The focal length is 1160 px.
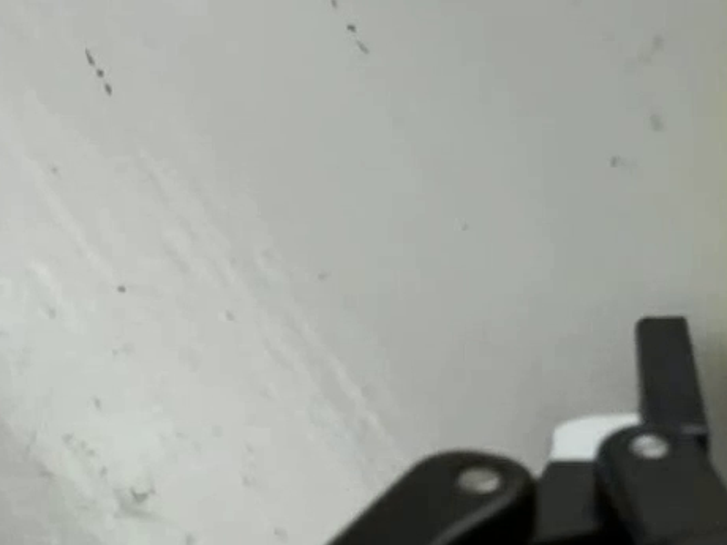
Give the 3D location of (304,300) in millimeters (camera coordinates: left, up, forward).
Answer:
(9, -4, 185)

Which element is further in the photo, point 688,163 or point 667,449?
point 688,163

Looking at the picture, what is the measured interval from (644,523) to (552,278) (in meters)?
0.074

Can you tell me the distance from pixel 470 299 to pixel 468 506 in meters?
0.067

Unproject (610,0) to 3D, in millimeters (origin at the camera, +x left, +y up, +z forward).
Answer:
(-39, 44, 182)

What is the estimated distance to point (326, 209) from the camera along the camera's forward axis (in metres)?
0.187

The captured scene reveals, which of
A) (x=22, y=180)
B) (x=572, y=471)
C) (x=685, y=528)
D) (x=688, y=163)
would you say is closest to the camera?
(x=685, y=528)

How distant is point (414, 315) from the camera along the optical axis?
18.1cm

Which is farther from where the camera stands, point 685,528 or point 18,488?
point 18,488

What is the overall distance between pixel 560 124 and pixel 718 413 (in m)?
0.051

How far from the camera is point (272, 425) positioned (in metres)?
0.183

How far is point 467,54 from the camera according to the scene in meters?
0.186

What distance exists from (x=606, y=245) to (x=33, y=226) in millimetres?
90

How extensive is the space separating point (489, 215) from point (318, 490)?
49 millimetres

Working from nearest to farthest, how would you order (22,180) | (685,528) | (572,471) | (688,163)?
(685,528) → (572,471) → (688,163) → (22,180)

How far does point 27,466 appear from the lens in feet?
0.627

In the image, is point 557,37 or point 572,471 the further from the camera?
point 557,37

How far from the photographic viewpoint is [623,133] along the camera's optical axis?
178 millimetres

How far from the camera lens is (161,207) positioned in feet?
0.634

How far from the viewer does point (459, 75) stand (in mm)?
185

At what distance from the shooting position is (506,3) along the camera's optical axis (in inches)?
7.30

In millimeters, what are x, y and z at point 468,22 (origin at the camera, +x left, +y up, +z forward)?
(-17, 40, 186)

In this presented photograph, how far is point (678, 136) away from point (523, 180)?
2.5 centimetres
